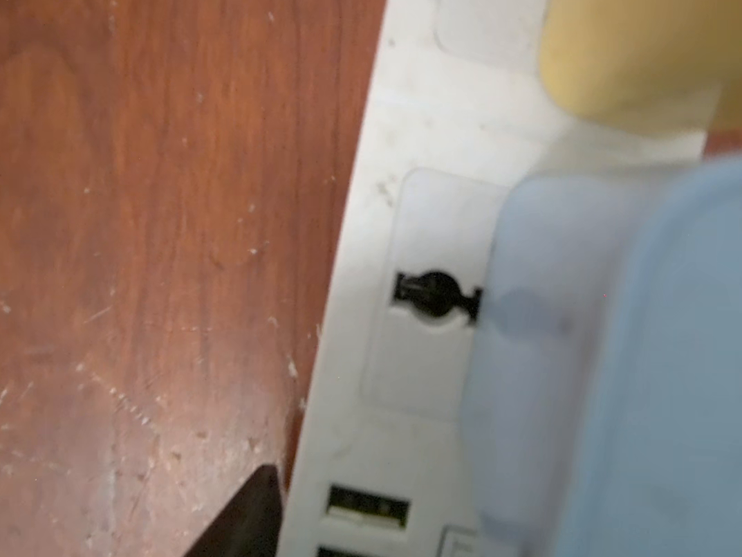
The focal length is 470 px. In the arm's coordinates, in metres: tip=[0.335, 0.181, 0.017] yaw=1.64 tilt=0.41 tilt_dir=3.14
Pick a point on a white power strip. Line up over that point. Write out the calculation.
White power strip: pixel (436, 142)
Spot straight below the gripper: (436, 473)
Gap right in the picture ≈ -0.002 m
Gap up in the picture ≈ 0.064 m
Picture right, in the arm's axes = (cos(yaw), sin(yaw)) = (cos(1.64), sin(1.64)) = (-0.069, 0.998)
Picture up, in the arm's axes = (-sin(yaw), cos(yaw)) = (-0.998, -0.069)
Move = gap right × picture right + gap up × picture up = -0.002 × (-0.069, 0.998) + 0.064 × (-0.998, -0.069) = (-0.064, -0.006) m
Goal = tip + move = (0.335, 0.181) + (-0.064, -0.006) = (0.271, 0.175) m
Distance to move = √((-0.064)² + (-0.006)²) = 0.064 m
Already lined up (within 0.02 m)? 0.064 ≥ 0.02, so no
